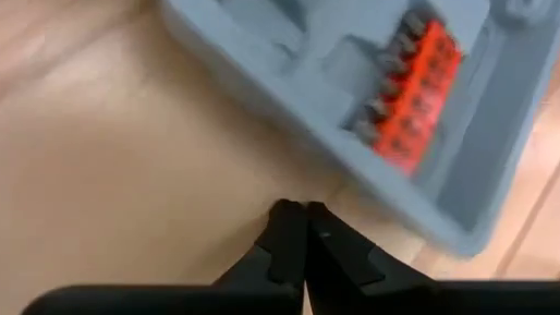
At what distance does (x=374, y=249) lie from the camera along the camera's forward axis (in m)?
0.072

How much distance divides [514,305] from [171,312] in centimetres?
3.4

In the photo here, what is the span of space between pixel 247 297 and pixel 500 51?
139 mm

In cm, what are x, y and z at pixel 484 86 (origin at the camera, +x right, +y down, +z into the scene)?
(7.5, -2.6, 12.9)

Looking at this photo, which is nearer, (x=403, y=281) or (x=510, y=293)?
(x=510, y=293)

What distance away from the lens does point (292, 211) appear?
0.093 meters

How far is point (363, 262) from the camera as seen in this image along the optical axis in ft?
0.218

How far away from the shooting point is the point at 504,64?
12.9cm

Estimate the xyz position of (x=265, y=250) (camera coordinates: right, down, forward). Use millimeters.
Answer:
(-3, 18, 70)

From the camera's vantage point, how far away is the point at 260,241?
75mm

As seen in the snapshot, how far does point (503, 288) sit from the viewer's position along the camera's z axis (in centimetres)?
3.6

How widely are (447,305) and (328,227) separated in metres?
0.049

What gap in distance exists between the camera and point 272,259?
0.217 ft

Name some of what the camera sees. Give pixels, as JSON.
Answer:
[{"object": "case", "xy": [414, 89]}]

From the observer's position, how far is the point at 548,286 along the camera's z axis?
3.6 centimetres
